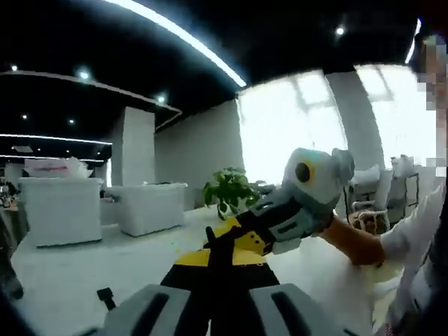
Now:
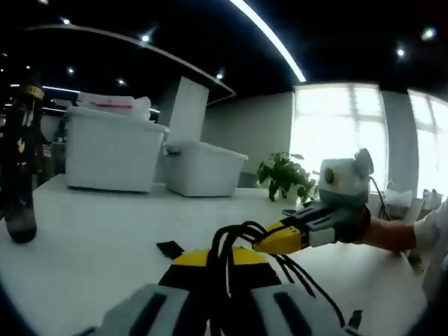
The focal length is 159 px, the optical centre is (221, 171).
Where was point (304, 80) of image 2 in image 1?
[244, 84]
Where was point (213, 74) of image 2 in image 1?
[154, 98]
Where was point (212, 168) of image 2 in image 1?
[152, 205]
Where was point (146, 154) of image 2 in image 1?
[89, 207]
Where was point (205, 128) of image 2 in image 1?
[157, 154]
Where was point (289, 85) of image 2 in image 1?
[231, 92]
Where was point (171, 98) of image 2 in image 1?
[119, 130]
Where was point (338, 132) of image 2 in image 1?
[288, 127]
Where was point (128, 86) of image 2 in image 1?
[79, 125]
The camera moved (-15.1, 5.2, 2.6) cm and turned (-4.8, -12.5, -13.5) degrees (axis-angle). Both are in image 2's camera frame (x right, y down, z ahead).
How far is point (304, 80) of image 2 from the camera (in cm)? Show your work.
In image 1: (244, 84)
Lens distortion: too large to triangulate
Depth ≈ 210.6 cm
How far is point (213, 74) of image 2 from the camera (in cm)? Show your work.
In image 1: (154, 98)
Lens distortion: too large to triangulate
Depth ≈ 277.4 cm
